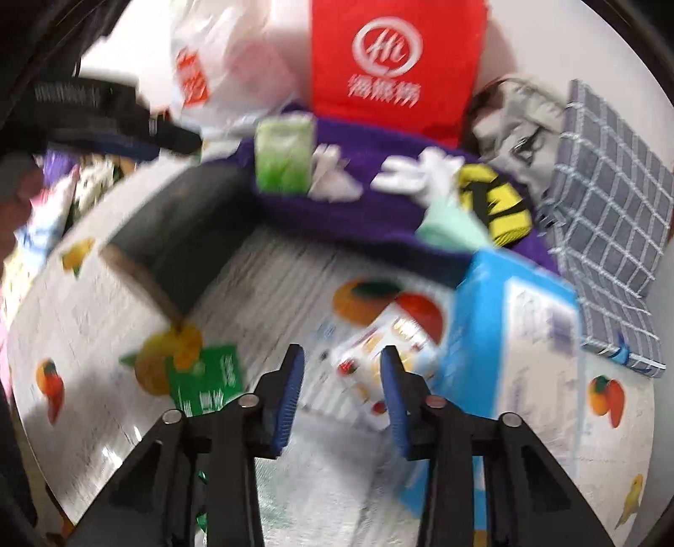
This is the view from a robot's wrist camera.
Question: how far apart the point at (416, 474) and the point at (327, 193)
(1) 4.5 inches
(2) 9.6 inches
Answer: 2

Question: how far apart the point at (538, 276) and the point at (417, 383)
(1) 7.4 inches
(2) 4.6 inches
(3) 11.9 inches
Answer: 2

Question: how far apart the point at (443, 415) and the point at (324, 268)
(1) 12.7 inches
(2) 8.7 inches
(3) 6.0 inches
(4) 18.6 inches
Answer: 3

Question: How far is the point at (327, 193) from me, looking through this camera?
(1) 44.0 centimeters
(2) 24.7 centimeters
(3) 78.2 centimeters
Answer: 2

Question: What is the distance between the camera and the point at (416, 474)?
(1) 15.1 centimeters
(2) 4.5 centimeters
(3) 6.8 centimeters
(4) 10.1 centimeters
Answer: 4

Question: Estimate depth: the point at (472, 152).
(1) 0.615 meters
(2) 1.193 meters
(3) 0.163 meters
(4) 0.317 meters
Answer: 4

